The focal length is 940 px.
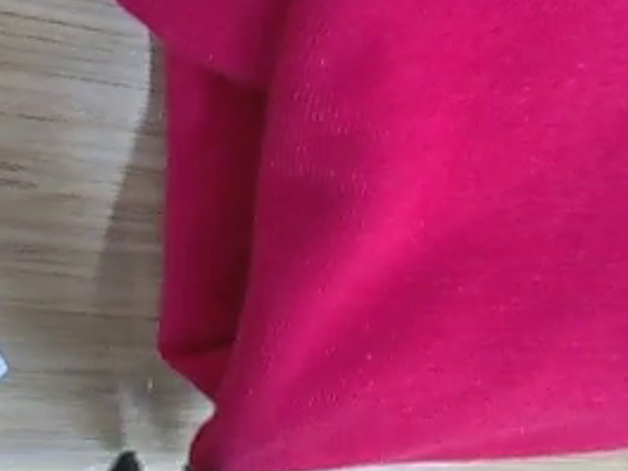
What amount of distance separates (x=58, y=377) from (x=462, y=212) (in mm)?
64

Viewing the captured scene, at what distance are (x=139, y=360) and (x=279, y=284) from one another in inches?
1.54

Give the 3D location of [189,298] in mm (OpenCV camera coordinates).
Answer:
(-17, 9, 127)

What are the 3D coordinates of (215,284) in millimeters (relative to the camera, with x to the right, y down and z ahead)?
(-13, 7, 125)

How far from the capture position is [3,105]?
0.110 m

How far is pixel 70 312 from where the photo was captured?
130 millimetres

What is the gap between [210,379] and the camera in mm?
130

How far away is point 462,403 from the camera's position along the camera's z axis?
0.126 metres

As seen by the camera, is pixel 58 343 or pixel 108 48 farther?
pixel 58 343

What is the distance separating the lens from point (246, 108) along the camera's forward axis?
0.110m

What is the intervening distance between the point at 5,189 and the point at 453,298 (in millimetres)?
58

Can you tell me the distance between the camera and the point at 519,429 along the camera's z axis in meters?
0.134

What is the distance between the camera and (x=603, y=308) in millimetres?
126

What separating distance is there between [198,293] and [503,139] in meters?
0.043

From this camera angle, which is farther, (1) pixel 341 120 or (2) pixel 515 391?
(2) pixel 515 391

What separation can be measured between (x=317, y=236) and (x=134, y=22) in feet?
0.108

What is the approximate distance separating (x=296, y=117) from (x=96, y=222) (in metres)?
0.036

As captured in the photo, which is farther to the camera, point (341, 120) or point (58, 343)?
point (58, 343)

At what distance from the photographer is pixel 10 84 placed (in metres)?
0.109

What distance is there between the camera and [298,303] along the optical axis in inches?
4.34

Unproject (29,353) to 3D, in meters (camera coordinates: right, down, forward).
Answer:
(-0.041, 0.017, 0.131)
